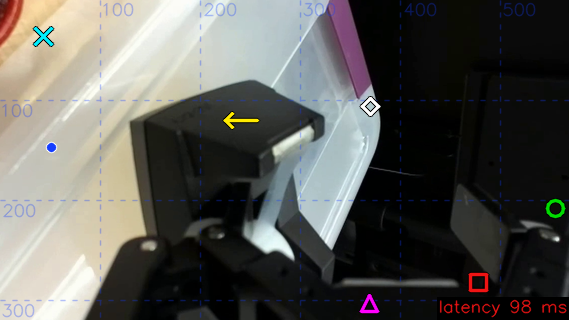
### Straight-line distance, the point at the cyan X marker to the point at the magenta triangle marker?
about 28.0 cm

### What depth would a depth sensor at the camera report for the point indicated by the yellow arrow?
about 15.6 cm

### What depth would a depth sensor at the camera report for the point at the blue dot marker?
about 14.1 cm

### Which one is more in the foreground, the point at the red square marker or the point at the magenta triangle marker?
the point at the magenta triangle marker

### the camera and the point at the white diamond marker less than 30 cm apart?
nope

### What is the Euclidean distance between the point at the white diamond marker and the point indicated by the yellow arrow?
about 23.5 cm

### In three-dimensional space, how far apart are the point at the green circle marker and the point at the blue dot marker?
about 66.0 cm

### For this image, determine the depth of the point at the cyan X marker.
about 25.6 cm

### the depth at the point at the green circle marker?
about 56.3 cm

